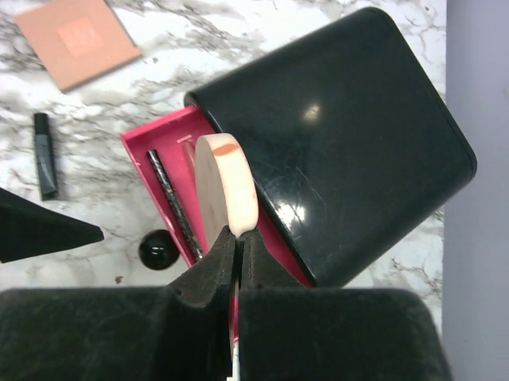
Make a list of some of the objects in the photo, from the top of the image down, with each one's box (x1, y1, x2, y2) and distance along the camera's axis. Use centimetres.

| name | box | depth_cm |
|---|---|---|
| pink tray | [122, 106, 310, 286] | 25.0 |
| black tube | [33, 113, 58, 201] | 34.0 |
| black pencil | [148, 149, 203, 261] | 24.6 |
| black ball | [138, 229, 180, 270] | 21.9 |

